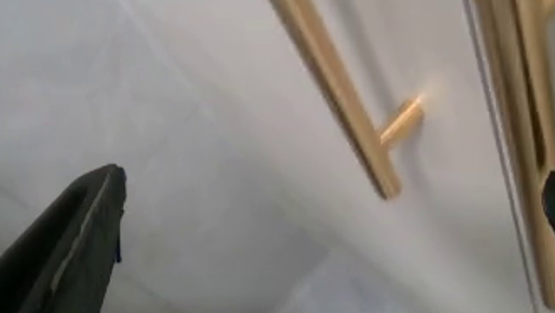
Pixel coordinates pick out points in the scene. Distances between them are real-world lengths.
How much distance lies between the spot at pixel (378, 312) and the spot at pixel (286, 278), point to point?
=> 14.2 centimeters.
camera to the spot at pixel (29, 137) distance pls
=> 54.0 centimeters.
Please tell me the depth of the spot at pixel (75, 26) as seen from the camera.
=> 52.4 centimeters.
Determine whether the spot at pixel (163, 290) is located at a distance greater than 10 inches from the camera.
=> Yes.
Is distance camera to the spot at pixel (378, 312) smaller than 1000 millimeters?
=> Yes.
